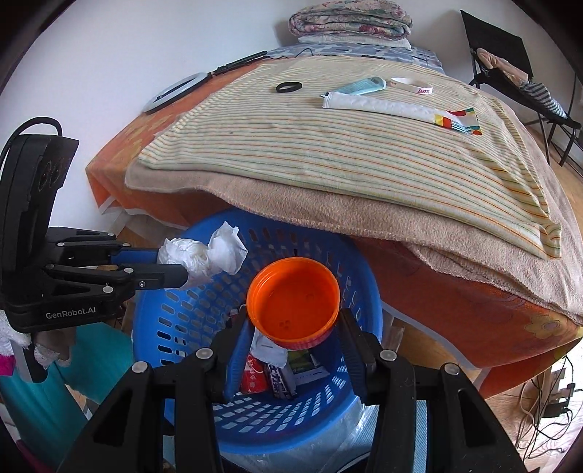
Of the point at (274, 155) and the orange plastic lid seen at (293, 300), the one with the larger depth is the point at (274, 155).
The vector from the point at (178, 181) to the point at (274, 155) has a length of 0.106 m.
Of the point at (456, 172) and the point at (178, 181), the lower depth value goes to the point at (456, 172).
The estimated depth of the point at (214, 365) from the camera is 0.071 m.
